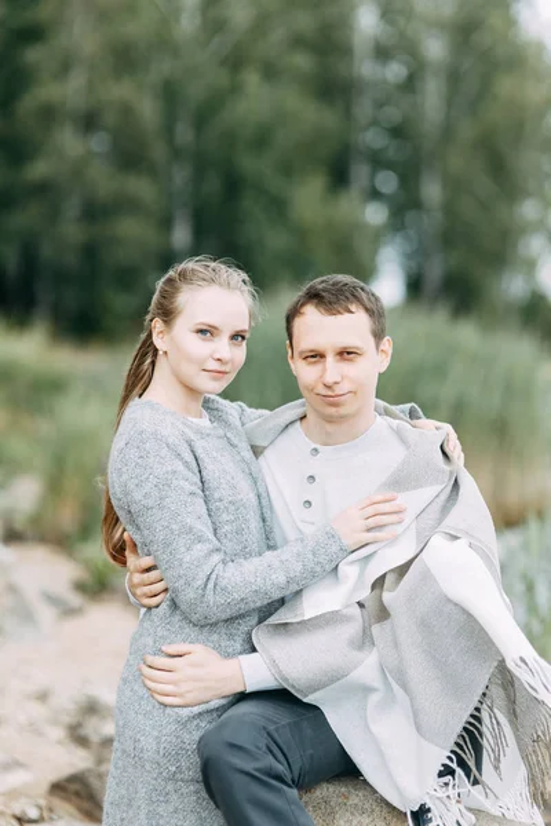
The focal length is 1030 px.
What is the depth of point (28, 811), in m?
2.869
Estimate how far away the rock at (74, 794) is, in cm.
303.7
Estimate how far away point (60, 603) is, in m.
5.367
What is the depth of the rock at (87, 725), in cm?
370.5
